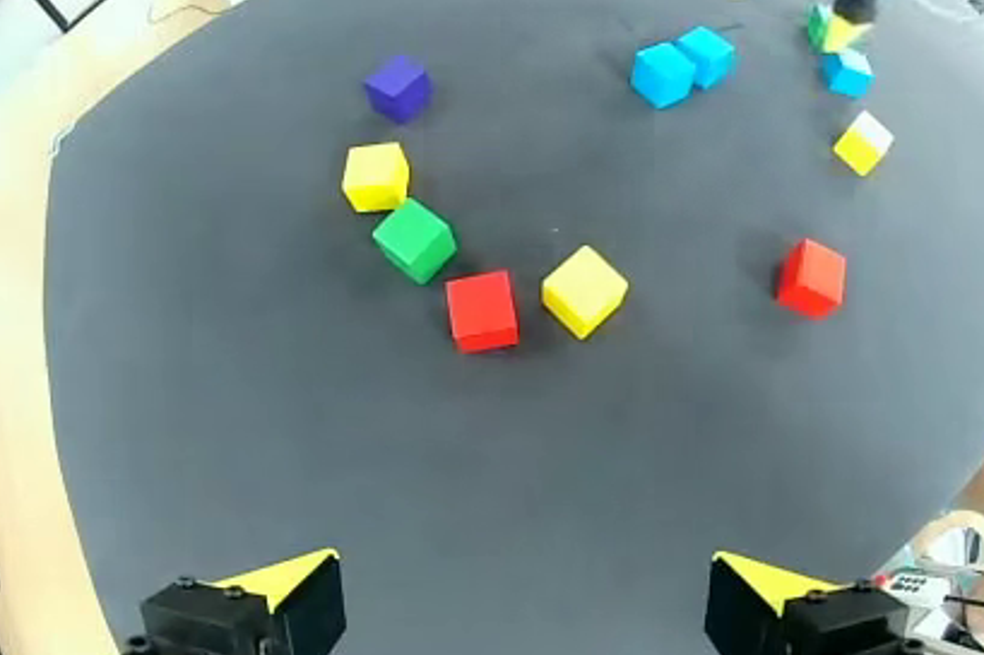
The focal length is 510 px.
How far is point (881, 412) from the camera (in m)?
0.25
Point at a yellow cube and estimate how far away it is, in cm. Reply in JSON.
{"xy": [583, 290], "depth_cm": 24.0}
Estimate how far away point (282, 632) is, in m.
0.08
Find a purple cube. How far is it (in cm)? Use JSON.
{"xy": [400, 85], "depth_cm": 27.6}
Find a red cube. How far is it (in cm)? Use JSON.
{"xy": [482, 309], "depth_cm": 24.0}
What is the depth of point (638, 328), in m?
0.27
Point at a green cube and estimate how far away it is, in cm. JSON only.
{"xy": [412, 237], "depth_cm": 25.0}
